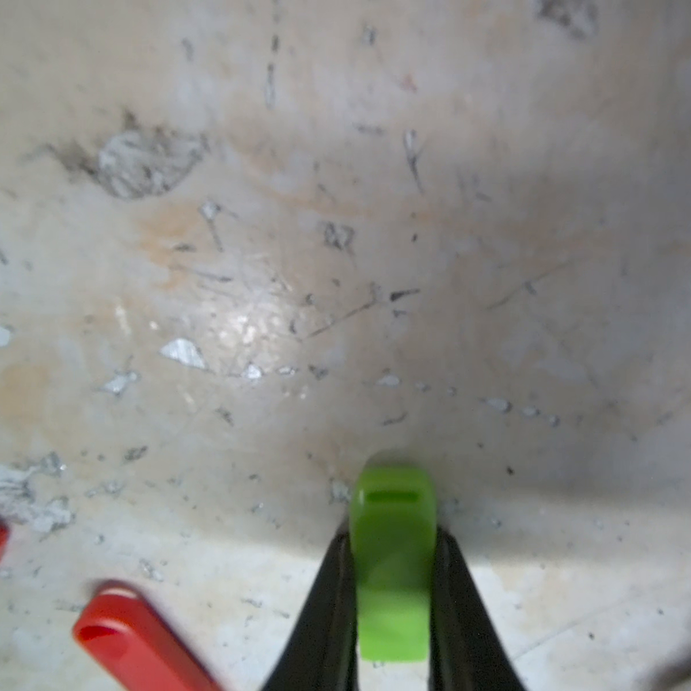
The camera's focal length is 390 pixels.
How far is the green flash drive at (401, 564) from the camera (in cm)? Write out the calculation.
Actual size ≈ 1.6 cm
Edge pixels: (354, 564), (433, 564)
Apparent size = 433 - 354 = 79 px
Distance = focal length * actual size / apparent size = 390 * 1.6 / 79 = 7.9 cm
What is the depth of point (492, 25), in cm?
5.2
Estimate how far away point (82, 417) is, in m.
0.08
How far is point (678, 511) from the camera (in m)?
0.09
